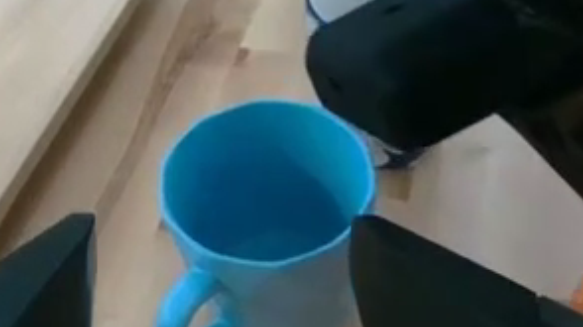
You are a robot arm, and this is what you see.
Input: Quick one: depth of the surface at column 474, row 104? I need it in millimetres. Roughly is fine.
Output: Around 169 mm
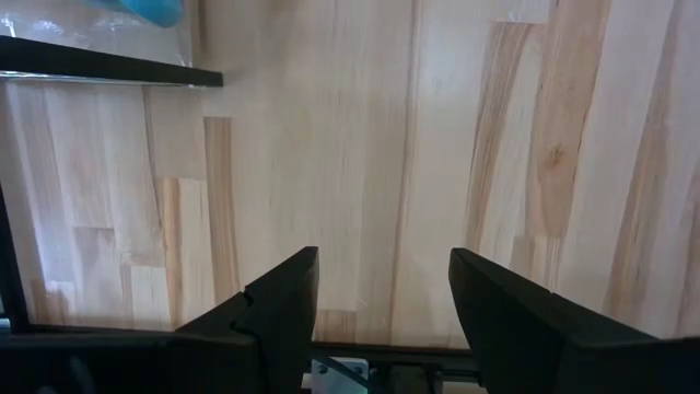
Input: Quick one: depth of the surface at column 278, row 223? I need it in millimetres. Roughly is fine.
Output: Around 307 mm
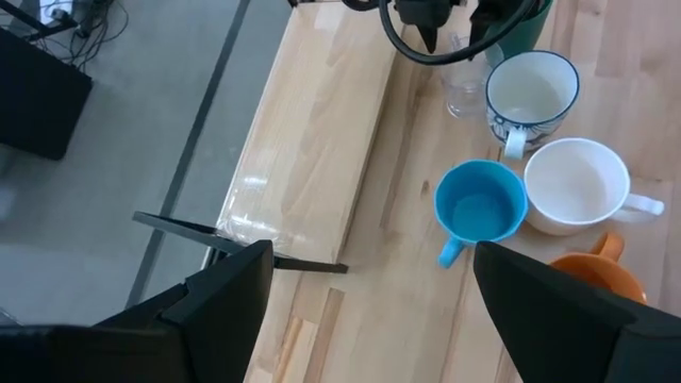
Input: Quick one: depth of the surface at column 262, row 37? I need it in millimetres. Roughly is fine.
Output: Around 1867 mm
